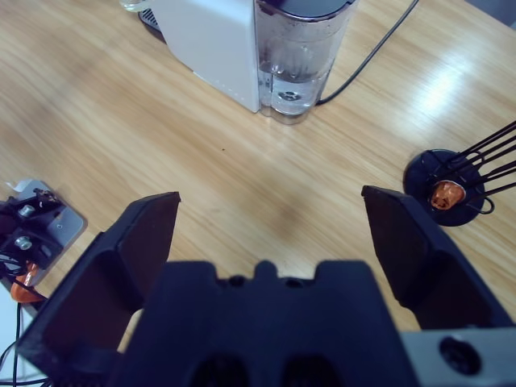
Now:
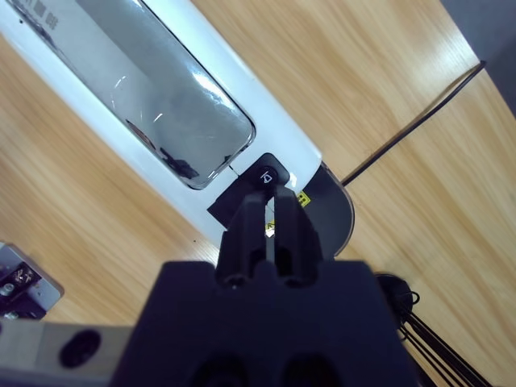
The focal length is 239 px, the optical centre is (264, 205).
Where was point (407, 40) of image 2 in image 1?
out of view
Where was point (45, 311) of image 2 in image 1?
[62, 248]
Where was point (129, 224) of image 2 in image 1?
[158, 142]
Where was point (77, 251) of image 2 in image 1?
[106, 176]
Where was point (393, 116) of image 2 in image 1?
[376, 22]
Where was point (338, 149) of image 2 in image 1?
[339, 51]
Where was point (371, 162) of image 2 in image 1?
[372, 53]
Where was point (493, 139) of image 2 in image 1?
[470, 25]
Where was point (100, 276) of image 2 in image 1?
[127, 200]
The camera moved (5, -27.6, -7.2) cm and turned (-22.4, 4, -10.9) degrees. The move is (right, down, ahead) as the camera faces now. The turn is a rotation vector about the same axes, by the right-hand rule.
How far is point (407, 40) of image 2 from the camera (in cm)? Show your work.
Same point in image 1: out of view, so can't triangulate
Depth ≈ 33.2 cm
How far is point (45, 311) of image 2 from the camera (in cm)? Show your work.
Same point in image 1: (62, 248)
Lens distortion: too large to triangulate
Depth ≈ 35.2 cm
